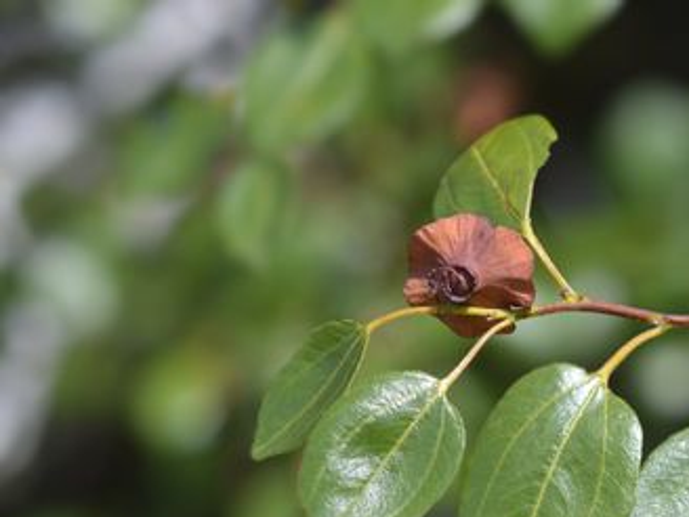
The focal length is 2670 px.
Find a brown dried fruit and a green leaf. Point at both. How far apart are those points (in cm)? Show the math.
Brown dried fruit: pixel (469, 270), depth ≈ 37.6 cm
Green leaf: pixel (547, 490), depth ≈ 37.1 cm
Difference across the image ≈ 3.3 cm
Depth difference = 37.6 - 37.1 = 0.5 cm
Straight-line distance = √(difference across the image² + depth difference²) = √(3.3² + 0.5²) = 3.3 cm
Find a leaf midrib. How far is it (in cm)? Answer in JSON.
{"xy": [543, 494], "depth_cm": 37.1}
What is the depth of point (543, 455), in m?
0.372
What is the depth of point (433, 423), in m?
0.375
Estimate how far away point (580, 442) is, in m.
0.372
